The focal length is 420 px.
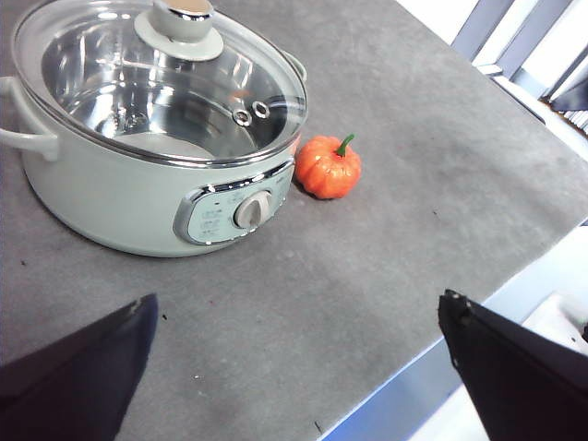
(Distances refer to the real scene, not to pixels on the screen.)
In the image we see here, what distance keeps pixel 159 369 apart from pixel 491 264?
432 millimetres

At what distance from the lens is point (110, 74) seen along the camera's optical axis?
41.9 centimetres

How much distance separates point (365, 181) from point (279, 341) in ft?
0.921

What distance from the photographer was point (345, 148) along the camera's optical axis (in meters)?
0.529

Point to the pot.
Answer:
[119,196]

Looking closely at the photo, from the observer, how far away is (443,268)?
20.46 inches

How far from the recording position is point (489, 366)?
10.4 cm

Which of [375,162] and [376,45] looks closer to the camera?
[375,162]

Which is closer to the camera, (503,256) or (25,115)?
(25,115)

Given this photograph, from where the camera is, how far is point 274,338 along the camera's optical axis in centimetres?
38.6

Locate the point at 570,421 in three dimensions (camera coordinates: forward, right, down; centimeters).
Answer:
(7.8, 5.2, 3.8)

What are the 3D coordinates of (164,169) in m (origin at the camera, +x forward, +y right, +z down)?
(0.303, -0.093, -0.037)

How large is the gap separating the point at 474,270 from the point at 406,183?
0.512ft

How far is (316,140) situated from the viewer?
0.521 m

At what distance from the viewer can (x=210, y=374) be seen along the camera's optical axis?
0.348 meters

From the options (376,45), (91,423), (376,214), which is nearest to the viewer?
(91,423)

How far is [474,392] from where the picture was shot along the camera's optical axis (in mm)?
112
